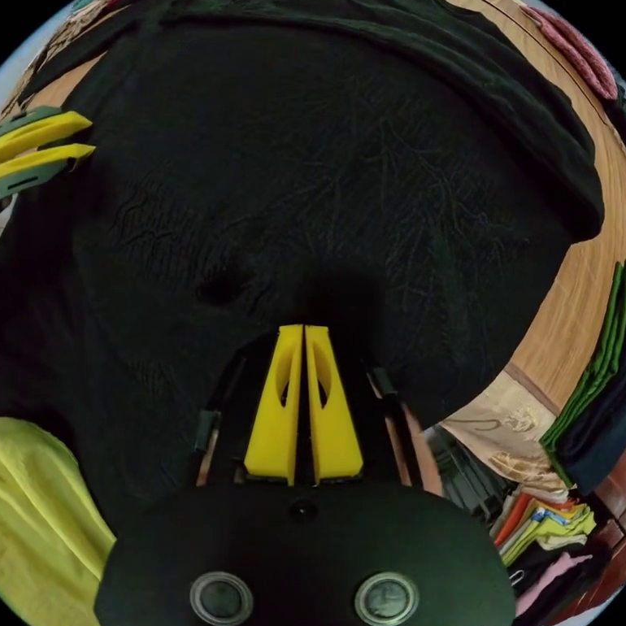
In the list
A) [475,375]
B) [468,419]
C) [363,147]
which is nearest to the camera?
[363,147]

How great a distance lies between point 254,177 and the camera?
0.147 m

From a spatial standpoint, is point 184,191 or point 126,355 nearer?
point 184,191

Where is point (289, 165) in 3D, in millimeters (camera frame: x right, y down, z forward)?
(-16, -107, 145)

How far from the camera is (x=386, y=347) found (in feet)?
0.552

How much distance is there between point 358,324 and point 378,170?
0.379 feet

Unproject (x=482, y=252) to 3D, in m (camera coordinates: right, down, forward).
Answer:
(0.138, -0.053, 0.152)

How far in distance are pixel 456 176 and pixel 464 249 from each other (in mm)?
61

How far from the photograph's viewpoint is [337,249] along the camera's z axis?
15.6cm

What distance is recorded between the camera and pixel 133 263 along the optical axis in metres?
0.160

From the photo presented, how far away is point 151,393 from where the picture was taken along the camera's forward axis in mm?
183

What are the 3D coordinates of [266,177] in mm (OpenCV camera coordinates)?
(-33, -98, 147)

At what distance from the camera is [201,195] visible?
14.9 centimetres

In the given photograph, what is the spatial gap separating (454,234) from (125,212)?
0.274m

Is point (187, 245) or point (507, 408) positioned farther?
point (507, 408)

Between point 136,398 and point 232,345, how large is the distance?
13.8 cm

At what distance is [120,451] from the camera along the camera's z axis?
0.204 m

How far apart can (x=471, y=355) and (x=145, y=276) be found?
0.289 m

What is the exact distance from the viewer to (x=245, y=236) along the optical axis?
156 mm

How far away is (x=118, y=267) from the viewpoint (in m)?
0.160

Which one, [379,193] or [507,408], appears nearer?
[379,193]

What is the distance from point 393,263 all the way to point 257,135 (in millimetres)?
141

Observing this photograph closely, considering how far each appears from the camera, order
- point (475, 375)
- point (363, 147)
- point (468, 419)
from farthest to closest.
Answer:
point (468, 419), point (475, 375), point (363, 147)
